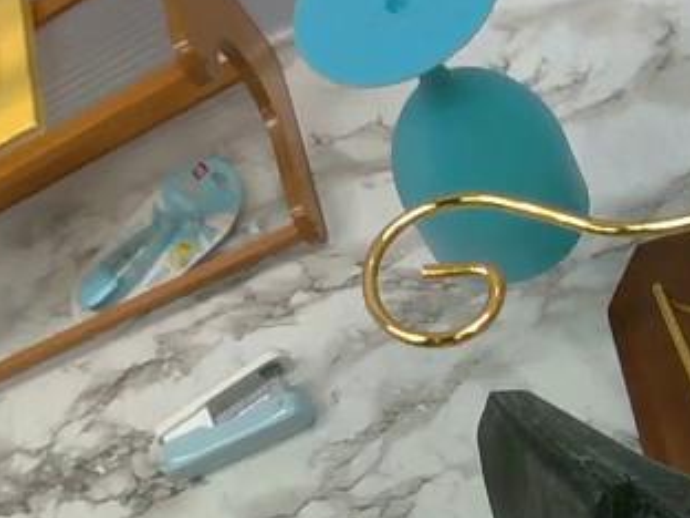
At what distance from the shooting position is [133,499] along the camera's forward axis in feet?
1.89

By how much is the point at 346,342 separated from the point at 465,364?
81 mm

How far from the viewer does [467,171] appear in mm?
362

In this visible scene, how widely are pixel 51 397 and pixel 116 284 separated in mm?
102

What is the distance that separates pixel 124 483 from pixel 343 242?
225mm

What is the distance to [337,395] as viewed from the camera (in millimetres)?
551

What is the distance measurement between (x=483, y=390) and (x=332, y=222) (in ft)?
0.54

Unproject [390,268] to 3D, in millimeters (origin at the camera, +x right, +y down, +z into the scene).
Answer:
(29, 7, 576)

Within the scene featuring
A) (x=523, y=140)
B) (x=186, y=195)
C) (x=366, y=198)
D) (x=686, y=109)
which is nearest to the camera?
(x=523, y=140)

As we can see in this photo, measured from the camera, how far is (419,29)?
29.9 cm

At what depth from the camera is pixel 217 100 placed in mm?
694

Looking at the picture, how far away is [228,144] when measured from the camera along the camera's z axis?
67.5 centimetres

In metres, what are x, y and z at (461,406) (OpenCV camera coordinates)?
(0.067, 0.087, 0.516)

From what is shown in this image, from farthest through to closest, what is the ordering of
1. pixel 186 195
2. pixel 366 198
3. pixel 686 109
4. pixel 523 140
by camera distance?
pixel 186 195, pixel 366 198, pixel 686 109, pixel 523 140

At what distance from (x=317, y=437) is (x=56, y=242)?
12.12 inches

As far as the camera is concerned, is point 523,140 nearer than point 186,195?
Yes

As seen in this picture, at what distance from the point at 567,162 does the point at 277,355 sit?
0.23 metres

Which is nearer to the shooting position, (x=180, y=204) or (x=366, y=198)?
(x=366, y=198)

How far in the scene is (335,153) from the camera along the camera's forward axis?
635 mm

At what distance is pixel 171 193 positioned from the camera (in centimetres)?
66.1

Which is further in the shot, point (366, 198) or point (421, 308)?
point (366, 198)

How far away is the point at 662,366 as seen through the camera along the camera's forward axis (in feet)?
1.53

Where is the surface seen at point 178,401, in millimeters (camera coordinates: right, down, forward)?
(-117, 99, 596)
